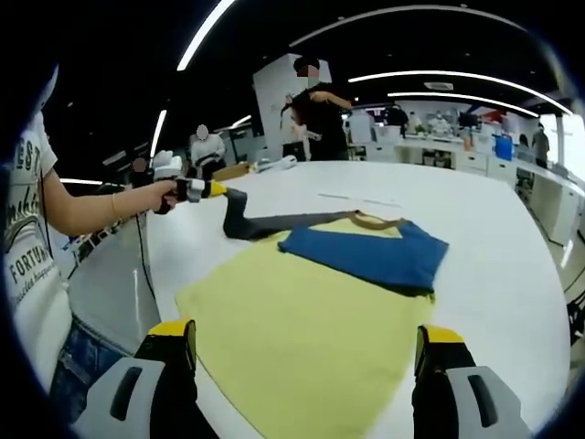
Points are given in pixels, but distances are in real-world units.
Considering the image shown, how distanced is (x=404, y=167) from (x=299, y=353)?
0.90 m

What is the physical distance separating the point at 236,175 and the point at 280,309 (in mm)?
1445

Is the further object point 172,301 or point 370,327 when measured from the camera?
point 172,301

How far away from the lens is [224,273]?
1.148 feet

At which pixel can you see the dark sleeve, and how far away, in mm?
(239, 217), 475 mm

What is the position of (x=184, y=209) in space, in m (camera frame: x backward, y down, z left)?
(-0.916, -0.130, 0.639)

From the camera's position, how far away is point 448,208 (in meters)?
0.38

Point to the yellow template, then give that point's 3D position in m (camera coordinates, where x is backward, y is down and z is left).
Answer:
(292,338), at (-0.208, 0.126, 0.010)

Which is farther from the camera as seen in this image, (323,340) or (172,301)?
(172,301)

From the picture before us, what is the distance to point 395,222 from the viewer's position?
0.37 m

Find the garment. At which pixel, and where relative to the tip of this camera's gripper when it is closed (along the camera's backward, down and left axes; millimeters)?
[366,254], offset (-184, -20, -97)

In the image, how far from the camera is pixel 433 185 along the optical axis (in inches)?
20.88

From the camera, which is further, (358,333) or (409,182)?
(409,182)

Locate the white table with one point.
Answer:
(494, 229)

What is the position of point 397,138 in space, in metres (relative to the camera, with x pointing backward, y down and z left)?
(-2.059, -1.224, -1.232)

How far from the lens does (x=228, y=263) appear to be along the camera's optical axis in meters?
0.38

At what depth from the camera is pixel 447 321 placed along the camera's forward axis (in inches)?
6.55

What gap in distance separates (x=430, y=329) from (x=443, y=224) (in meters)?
0.34

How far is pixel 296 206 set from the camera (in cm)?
57.9

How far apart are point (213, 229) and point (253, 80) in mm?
4138

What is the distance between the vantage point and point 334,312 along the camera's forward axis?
23.1 cm
